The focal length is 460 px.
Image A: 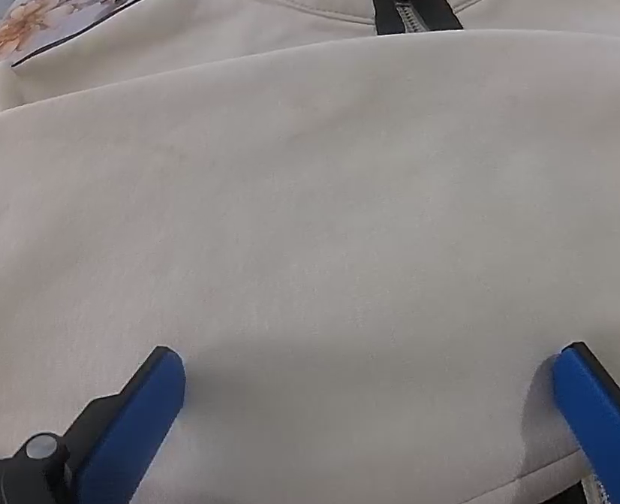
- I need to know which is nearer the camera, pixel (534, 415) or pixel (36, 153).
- pixel (534, 415)
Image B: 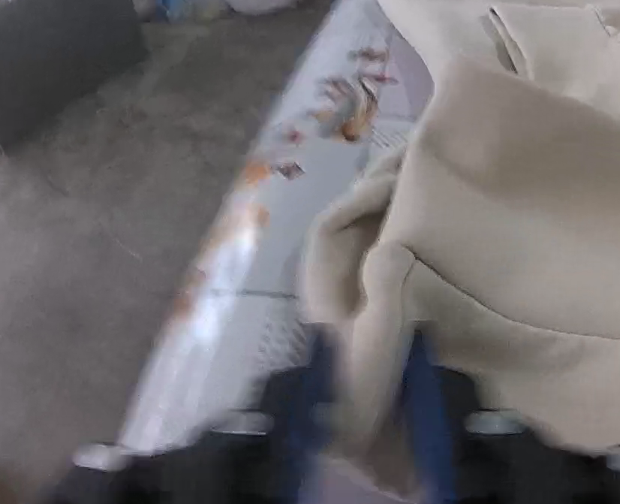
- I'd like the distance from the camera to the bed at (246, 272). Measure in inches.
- 6.2 in
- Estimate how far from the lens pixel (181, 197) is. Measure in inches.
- 35.1 in
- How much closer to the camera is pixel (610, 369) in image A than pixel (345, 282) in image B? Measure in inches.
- 1.2 in
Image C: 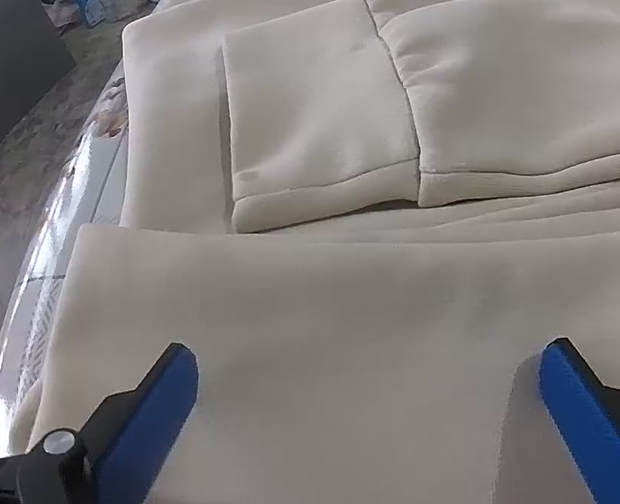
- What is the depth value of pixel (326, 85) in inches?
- 6.5 in
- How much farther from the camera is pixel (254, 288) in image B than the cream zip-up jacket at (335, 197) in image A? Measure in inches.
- 0.9 in
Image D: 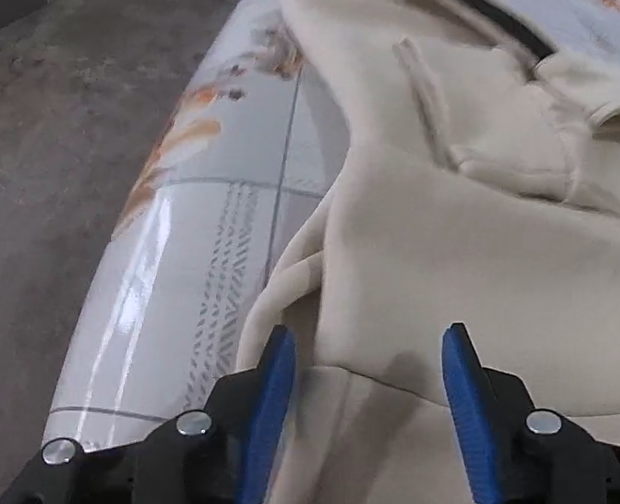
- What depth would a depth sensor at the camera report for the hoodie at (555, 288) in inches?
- 6.4 in
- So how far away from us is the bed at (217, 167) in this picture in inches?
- 7.5 in
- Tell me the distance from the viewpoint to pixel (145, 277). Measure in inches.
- 6.3 in
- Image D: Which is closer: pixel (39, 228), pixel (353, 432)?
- pixel (353, 432)
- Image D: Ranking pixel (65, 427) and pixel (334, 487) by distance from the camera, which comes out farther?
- pixel (65, 427)
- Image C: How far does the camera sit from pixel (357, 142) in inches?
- 5.8 in
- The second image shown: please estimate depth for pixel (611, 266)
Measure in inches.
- 4.9 in
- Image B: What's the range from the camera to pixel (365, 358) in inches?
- 4.2 in
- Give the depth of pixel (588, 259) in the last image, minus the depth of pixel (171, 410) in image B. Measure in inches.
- 1.4 in
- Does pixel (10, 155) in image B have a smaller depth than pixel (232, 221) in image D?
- no
